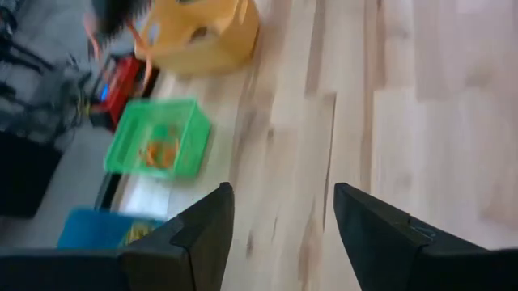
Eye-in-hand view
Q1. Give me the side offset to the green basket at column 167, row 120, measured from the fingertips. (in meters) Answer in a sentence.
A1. The sideways correction needed to align the end effector with the green basket is 0.166 m to the left.

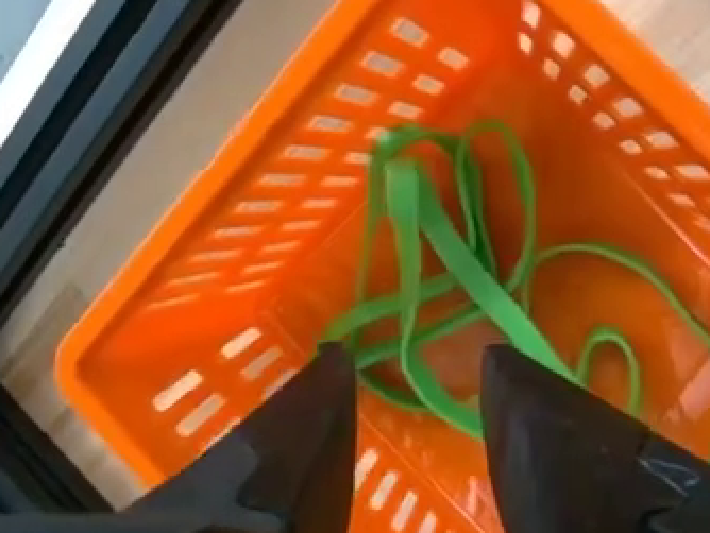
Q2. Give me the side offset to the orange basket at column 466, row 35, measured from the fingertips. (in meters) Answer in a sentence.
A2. The sideways correction needed to align the end effector with the orange basket is 0.010 m to the right.

